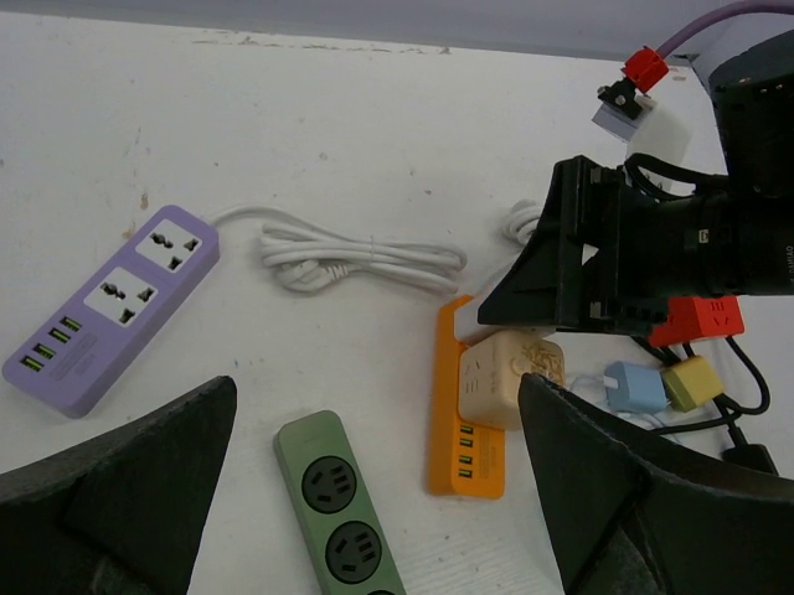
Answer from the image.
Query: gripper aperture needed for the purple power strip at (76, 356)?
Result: Side to side, the width of the purple power strip at (76, 356) is about 0.055 m.
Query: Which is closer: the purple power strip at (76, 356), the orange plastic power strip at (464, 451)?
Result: Measured from the camera, the closer of the purple power strip at (76, 356) and the orange plastic power strip at (464, 451) is the purple power strip.
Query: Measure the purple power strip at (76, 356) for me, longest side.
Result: Measured along its longest side, the purple power strip at (76, 356) is about 0.156 m.
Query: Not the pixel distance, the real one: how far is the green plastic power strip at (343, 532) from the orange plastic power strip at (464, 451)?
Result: The orange plastic power strip at (464, 451) lies at a distance from the green plastic power strip at (343, 532) of about 0.101 m.
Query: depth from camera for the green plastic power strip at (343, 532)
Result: The green plastic power strip at (343, 532) is at a depth of 0.310 m.
